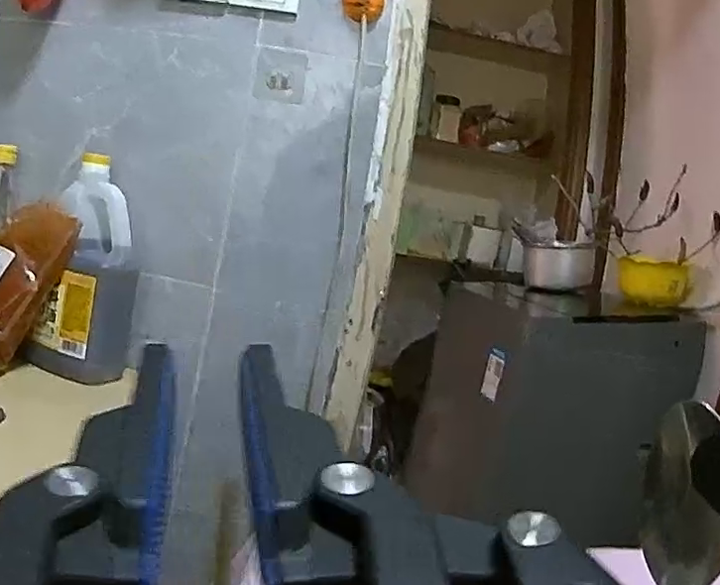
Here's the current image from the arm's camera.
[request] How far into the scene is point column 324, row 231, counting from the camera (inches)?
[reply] roughly 28.4 in
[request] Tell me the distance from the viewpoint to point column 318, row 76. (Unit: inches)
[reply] roughly 27.4 in
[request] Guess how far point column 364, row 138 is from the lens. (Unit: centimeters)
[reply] roughly 71.5 cm
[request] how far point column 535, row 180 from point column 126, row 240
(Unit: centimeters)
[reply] roughly 177.8 cm
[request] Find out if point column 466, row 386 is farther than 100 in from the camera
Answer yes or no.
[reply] no
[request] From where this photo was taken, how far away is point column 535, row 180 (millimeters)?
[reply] roughly 2128 mm
